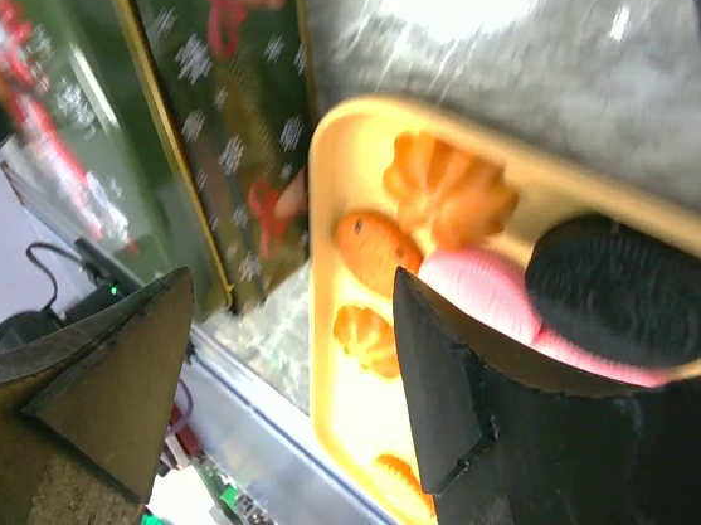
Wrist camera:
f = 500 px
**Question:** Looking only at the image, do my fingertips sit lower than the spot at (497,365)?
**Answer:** No.

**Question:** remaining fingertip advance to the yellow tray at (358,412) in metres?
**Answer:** The yellow tray is 0.024 m ahead.

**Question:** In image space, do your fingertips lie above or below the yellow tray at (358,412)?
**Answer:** The fingertips appear above the yellow tray at (358,412) in the picture.

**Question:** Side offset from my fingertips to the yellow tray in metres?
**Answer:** 0.036 m right to line up with the yellow tray.

